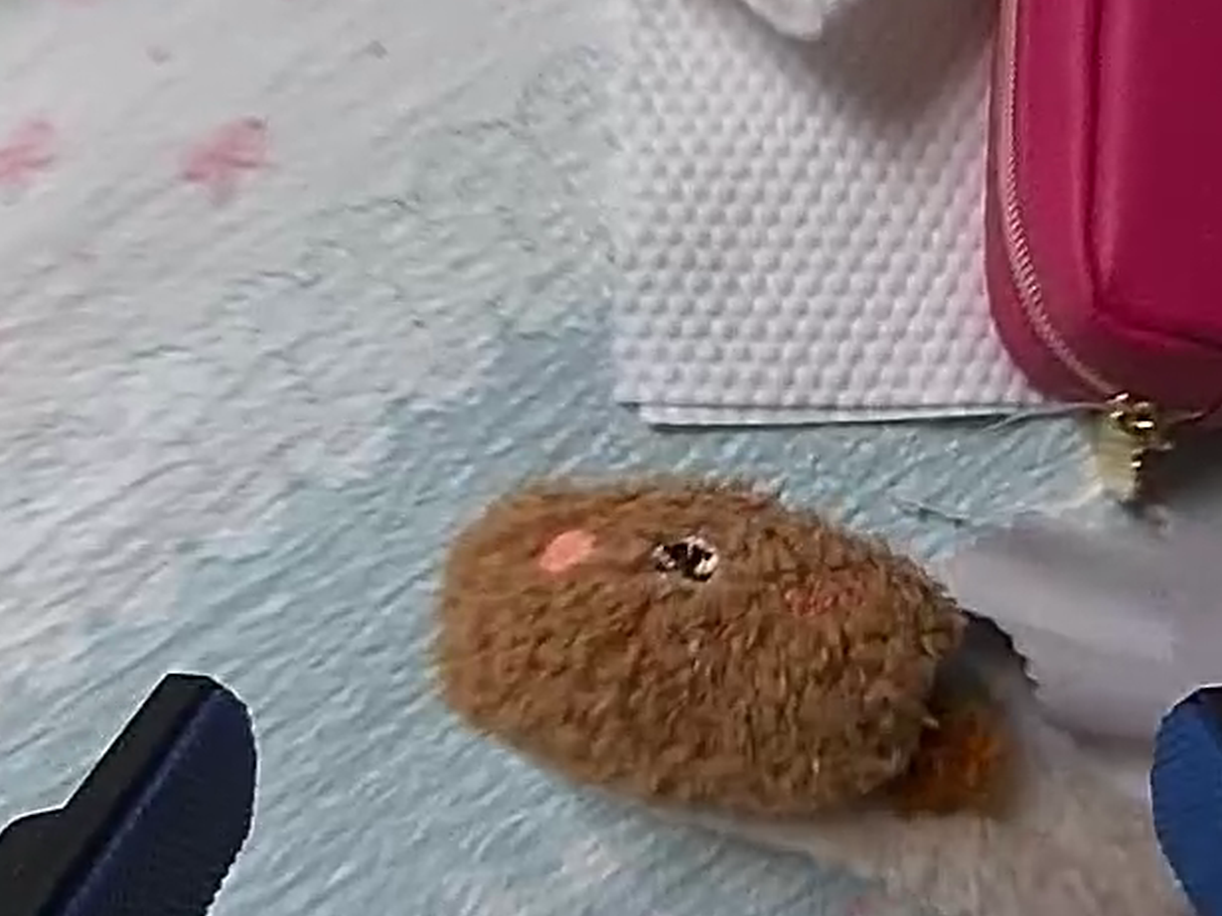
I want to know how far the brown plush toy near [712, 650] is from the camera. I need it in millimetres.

~138 millimetres.

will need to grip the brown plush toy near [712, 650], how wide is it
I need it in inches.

~1.6 inches.

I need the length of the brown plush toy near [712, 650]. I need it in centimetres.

~6.3 centimetres.

